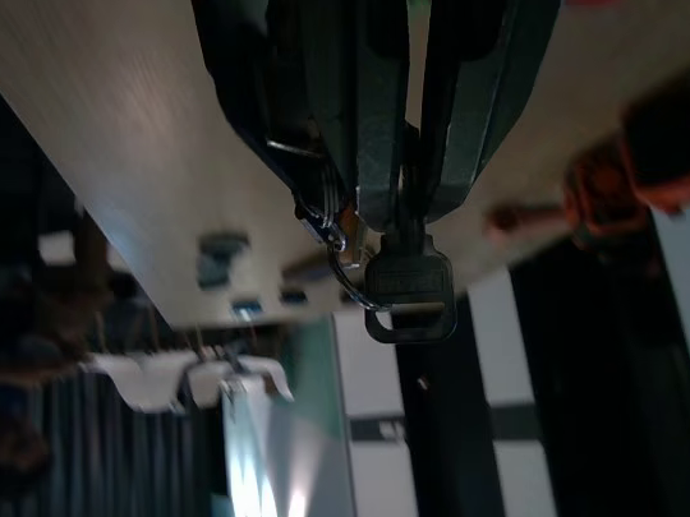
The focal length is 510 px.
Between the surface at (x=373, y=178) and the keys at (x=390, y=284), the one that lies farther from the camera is the keys at (x=390, y=284).
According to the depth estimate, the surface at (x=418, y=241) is 4 inches from the camera.
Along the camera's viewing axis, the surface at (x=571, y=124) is 18 inches out.
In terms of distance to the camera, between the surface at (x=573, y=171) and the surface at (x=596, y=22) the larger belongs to the surface at (x=573, y=171).
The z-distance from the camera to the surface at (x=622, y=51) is 14 inches.
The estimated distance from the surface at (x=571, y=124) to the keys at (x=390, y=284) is 16 inches.
